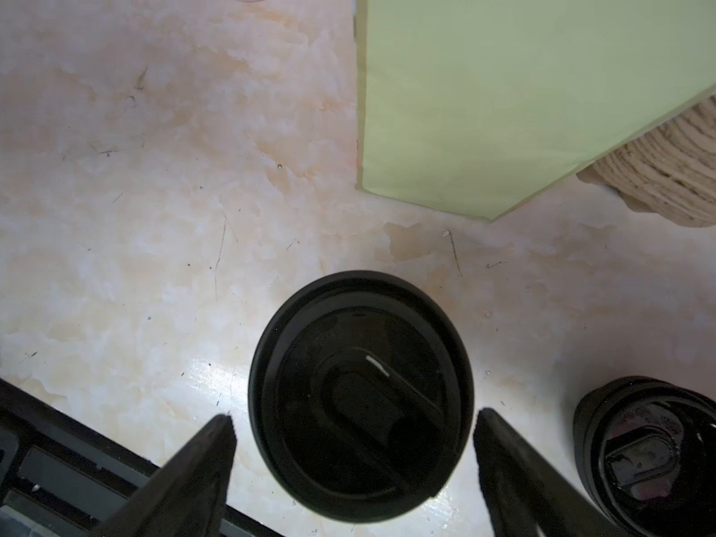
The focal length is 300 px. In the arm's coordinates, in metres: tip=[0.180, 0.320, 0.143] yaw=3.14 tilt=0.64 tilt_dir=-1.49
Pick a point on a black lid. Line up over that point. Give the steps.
Black lid: at (345, 465)
Spot straight below the gripper: (351, 415)
Error right in the picture ≈ -0.002 m
Error up in the picture ≈ -0.016 m
Picture right, in the arm's axes = (cos(yaw), sin(yaw)) = (cos(3.14), sin(3.14)) = (-1.000, 0.002)
Picture up, in the arm's axes = (-sin(yaw), cos(yaw)) = (-0.002, -1.000)
Move = error right * picture right + error up * picture up = -0.002 * (-1.000, 0.002) + (-0.016) * (-0.002, -1.000) = (0.002, 0.016) m
Target = tip + move = (0.180, 0.320) + (0.002, 0.016) = (0.182, 0.336) m
Distance to move = sqrt(0.002^2 + 0.016^2) = 0.016 m
Lined up already (within 0.02 m)? 0.016 < 0.02, so yes
